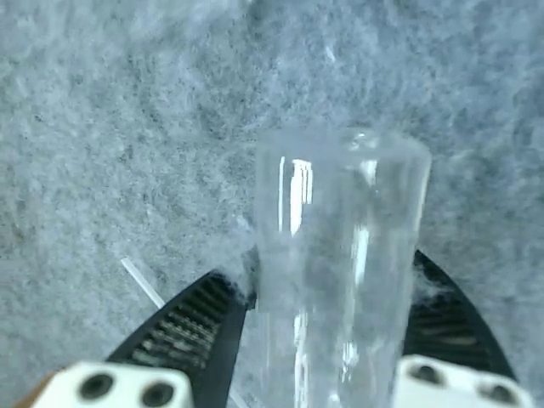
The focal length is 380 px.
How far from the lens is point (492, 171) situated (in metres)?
0.11

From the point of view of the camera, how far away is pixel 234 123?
5.19 inches

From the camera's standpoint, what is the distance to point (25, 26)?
145 millimetres

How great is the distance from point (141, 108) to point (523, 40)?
12.1 cm

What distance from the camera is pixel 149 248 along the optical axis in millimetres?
159

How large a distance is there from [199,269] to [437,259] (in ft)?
0.29

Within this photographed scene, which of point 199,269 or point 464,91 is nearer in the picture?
point 464,91

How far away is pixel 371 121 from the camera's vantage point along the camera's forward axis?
0.12 meters

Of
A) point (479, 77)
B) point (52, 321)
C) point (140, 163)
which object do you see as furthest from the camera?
point (52, 321)

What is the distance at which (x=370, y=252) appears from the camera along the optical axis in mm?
112

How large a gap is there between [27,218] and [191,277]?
0.274 feet

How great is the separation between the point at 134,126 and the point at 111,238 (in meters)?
0.05

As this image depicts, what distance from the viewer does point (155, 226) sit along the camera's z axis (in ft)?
0.51

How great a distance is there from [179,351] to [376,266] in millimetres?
59

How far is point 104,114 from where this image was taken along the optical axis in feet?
0.48

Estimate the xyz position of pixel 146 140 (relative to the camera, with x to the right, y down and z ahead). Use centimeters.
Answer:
(-4.7, -2.3, 14.4)

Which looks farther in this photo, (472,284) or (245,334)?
(245,334)

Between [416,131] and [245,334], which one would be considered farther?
[245,334]

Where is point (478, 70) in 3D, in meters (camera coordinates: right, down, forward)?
(0.057, -0.037, 0.106)

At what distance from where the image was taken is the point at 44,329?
19.6 cm

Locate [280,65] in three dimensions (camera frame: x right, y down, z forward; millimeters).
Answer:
(3, -44, 121)

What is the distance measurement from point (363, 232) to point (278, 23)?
68 millimetres

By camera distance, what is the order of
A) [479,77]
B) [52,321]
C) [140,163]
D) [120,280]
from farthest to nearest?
[52,321] > [120,280] > [140,163] > [479,77]
